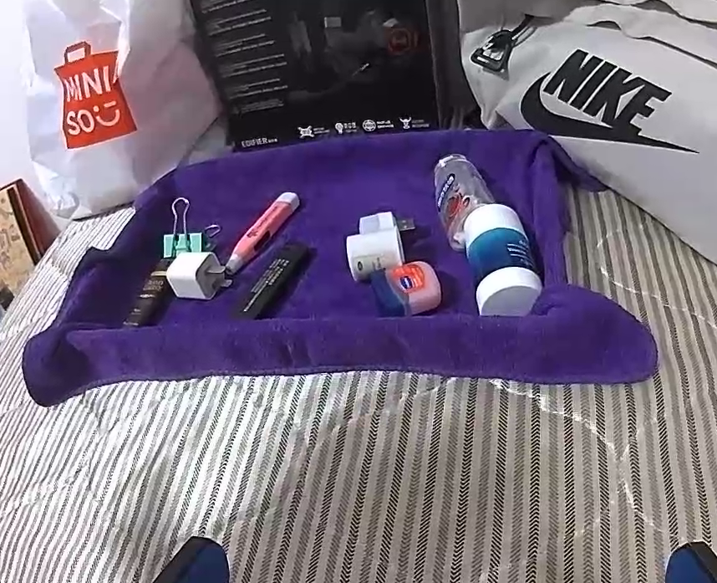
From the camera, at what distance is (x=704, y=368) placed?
8.85 inches

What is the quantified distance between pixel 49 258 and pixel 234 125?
24.9 centimetres

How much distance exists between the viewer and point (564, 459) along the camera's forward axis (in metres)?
0.211

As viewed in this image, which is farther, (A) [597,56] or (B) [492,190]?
(B) [492,190]

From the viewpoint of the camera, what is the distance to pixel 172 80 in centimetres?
43.9

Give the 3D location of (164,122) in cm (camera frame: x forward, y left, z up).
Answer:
(45.8, 19.1, 16.9)

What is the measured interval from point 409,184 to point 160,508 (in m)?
0.286

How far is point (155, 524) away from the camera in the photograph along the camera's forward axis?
0.237 metres

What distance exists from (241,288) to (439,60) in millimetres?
258

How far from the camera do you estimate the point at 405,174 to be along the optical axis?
1.309ft

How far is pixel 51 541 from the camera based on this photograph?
0.796 feet

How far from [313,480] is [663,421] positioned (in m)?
0.174

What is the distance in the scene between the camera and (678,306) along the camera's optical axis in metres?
0.261

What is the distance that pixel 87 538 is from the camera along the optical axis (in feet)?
0.789

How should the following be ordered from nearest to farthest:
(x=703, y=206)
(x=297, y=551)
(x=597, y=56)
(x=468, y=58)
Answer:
(x=297, y=551) < (x=703, y=206) < (x=597, y=56) < (x=468, y=58)

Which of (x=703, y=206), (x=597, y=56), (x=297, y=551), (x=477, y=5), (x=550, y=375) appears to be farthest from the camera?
(x=477, y=5)

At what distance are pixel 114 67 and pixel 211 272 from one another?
23.6 cm

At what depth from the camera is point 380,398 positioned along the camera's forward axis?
0.261m

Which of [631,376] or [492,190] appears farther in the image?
[492,190]

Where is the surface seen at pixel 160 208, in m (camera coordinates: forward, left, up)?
(0.429, 0.176, 0.078)

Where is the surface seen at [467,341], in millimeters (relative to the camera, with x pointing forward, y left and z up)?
(239, -52, -23)

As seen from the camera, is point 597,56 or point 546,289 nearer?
point 546,289

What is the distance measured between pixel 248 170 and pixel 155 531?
30.4 cm
